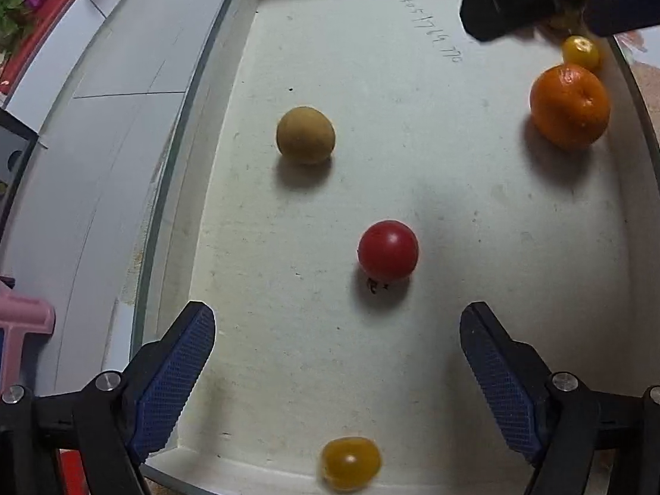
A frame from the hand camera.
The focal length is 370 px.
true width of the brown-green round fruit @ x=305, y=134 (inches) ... 1.0
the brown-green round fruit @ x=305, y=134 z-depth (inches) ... 5.8
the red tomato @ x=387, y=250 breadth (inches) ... 0.9
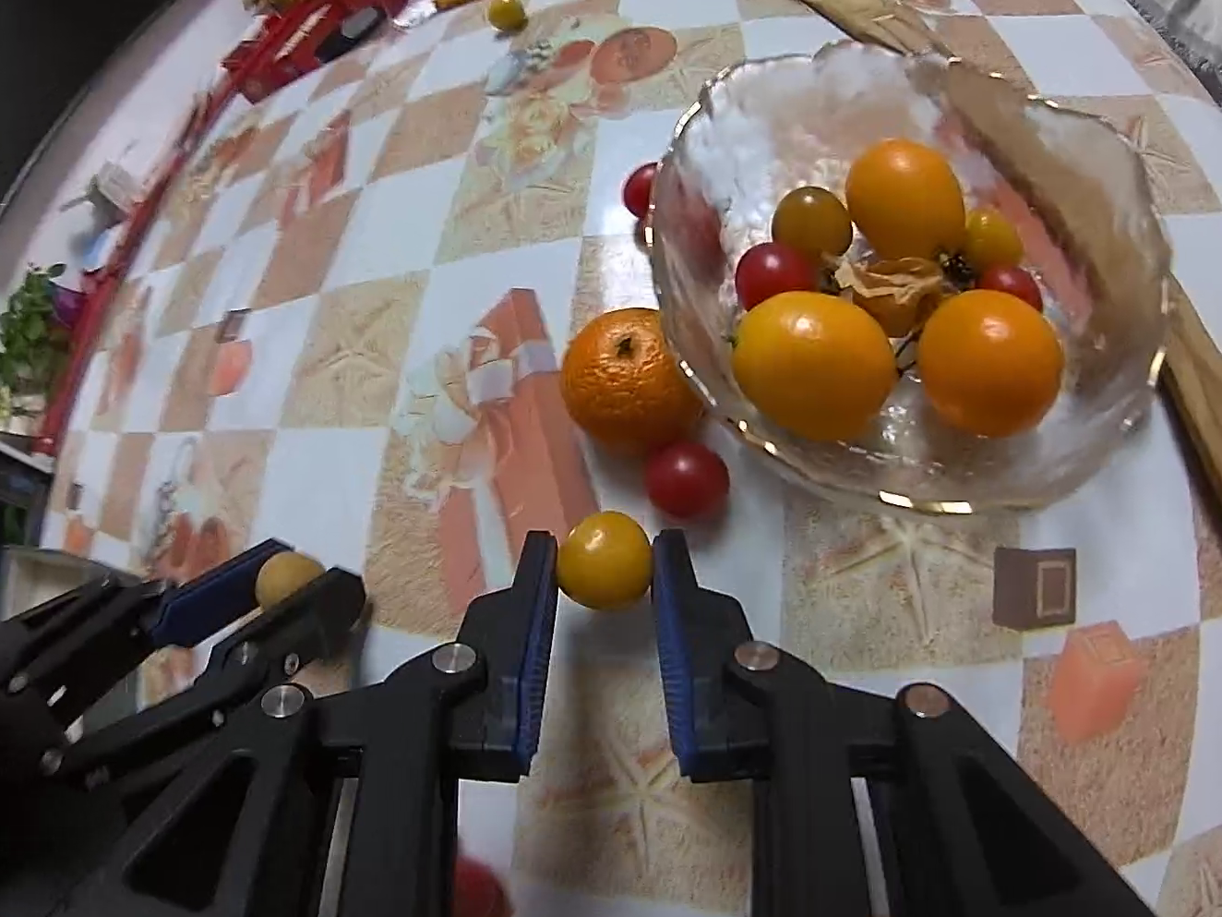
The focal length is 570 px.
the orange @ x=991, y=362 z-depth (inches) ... 3.9
